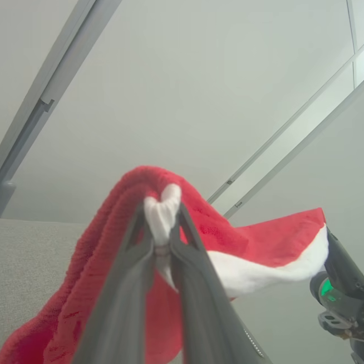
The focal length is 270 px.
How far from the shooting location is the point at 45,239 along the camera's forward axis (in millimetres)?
473

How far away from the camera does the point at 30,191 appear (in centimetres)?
75.4

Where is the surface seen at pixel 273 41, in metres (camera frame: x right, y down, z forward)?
(0.272, -0.416, 0.814)

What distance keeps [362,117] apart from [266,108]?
424mm

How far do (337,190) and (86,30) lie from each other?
3.570 ft

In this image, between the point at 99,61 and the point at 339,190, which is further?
the point at 339,190

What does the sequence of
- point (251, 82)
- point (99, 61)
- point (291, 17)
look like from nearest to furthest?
point (99, 61), point (291, 17), point (251, 82)

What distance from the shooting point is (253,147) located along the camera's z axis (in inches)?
48.08

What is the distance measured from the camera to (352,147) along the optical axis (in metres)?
1.145

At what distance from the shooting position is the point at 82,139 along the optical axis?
28.24 inches

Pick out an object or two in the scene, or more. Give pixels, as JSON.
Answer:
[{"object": "garment", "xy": [261, 250]}]

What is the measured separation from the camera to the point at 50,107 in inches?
23.82

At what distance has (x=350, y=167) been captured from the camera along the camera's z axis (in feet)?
3.740

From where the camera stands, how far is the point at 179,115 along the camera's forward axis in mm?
839

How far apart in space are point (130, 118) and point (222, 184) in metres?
0.701

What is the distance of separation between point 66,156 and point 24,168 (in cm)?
10.7

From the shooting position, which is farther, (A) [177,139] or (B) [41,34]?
(A) [177,139]

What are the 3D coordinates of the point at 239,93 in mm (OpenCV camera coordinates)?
(186, -290, 905)
